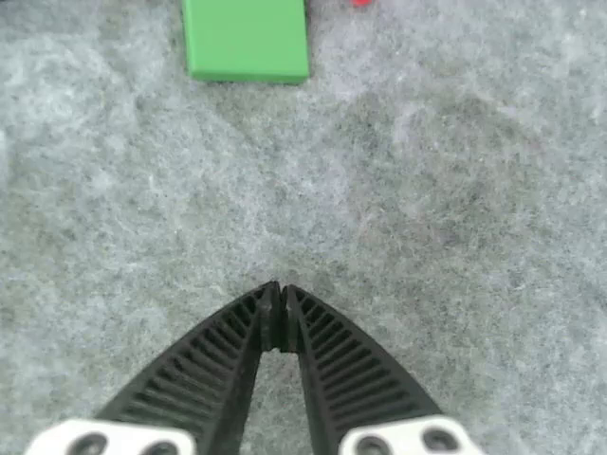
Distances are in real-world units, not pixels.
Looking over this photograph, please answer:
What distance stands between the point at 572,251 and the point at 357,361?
0.099 metres

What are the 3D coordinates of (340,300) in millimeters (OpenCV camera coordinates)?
(9, 23, 134)

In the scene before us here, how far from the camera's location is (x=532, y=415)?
146 millimetres

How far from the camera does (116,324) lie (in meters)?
0.121

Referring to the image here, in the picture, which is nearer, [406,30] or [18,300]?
[18,300]

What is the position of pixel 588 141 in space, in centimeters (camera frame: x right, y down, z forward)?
(9.9, -3.1, 15.4)

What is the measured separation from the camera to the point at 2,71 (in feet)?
0.386

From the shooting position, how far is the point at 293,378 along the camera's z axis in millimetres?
130

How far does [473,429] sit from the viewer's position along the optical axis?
14.2cm

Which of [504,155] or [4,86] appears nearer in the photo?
[4,86]

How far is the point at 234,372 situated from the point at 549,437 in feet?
0.396

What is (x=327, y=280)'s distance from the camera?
0.133 m

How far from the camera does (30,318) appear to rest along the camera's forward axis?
117mm

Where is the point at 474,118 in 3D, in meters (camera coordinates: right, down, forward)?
(0.055, -0.037, 0.145)

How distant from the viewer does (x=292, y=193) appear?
132 mm

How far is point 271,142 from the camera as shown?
0.131 m

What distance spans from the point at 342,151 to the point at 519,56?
0.073 metres

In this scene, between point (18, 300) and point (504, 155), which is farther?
point (504, 155)

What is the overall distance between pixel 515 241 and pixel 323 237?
67mm

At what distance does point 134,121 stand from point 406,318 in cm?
10.2

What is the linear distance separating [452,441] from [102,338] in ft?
0.312
